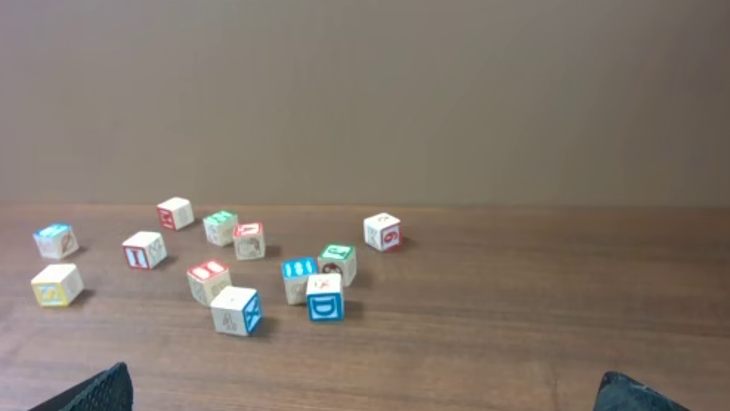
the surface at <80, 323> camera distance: 43.4 cm.
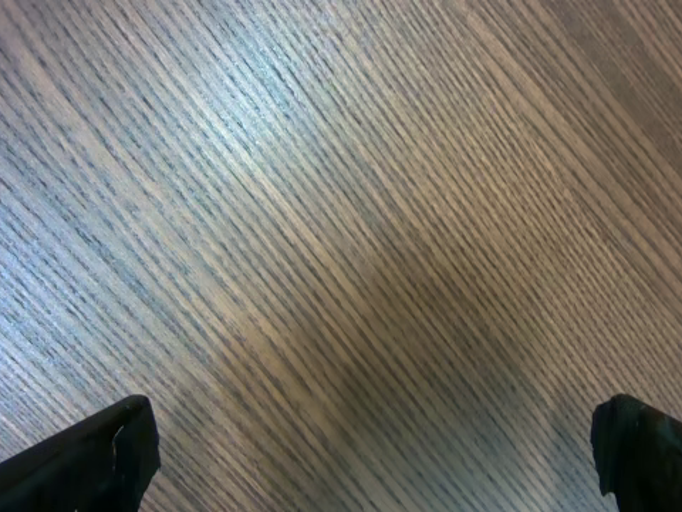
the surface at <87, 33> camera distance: 11.7 cm.
